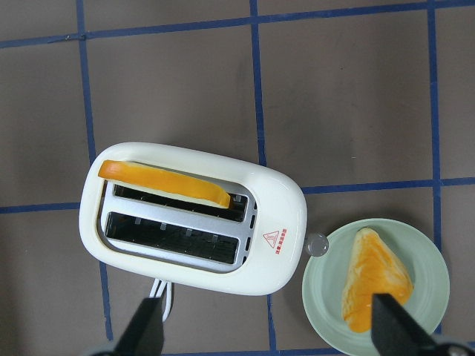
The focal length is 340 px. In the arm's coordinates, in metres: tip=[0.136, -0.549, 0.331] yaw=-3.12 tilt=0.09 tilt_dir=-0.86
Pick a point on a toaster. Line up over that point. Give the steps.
Toaster: pixel (241, 248)
Where the gripper would land: (262, 234)
Offset right in the image ≈ -0.020 m
Offset up in the image ≈ -0.015 m
Image right, in the arm's axes = (cos(yaw), sin(yaw)) = (cos(-3.12), sin(-3.12)) = (-1.000, -0.022)
Image up, in the arm's axes = (-sin(yaw), cos(yaw)) = (0.022, -1.000)
Move = offset right * image right + offset up * image up = -0.020 * (-1.000, -0.022) + (-0.015) * (0.022, -1.000) = (0.020, 0.015) m
New position = tip + move = (0.136, -0.549) + (0.020, 0.015) = (0.156, -0.534) m
Distance to move = sqrt(0.020^2 + 0.015^2) = 0.025 m
Lined up before moving (within 0.02 m)? 0.025 >= 0.02, so no
